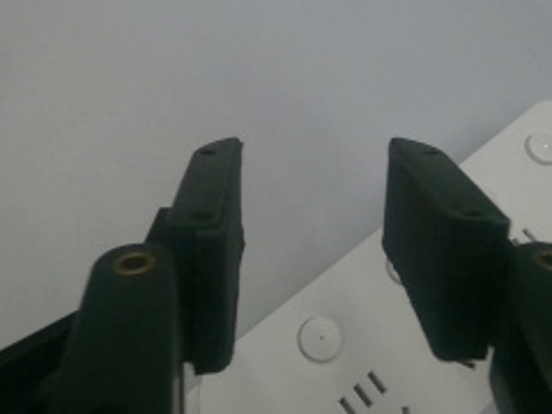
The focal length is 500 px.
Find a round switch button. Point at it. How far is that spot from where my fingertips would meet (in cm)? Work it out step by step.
Where the fingertips would meet: at (301, 176), depth: about 11.2 cm
Round switch button: at (320, 336), depth: about 17.0 cm
Ahead = object depth - fingertip depth = 17.0 - 11.2 = 5.8 cm
Right of the fingertips: about 1.1 cm
Down from the fingertips: about 5.8 cm
Total distance = sqrt(ahead^2 + right^2 + down^2) = sqrt(5.8^2 + 1.1^2 + 5.8^2) = 8.3 cm
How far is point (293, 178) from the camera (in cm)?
23.3
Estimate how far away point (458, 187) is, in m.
0.083
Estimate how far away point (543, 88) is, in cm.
27.2
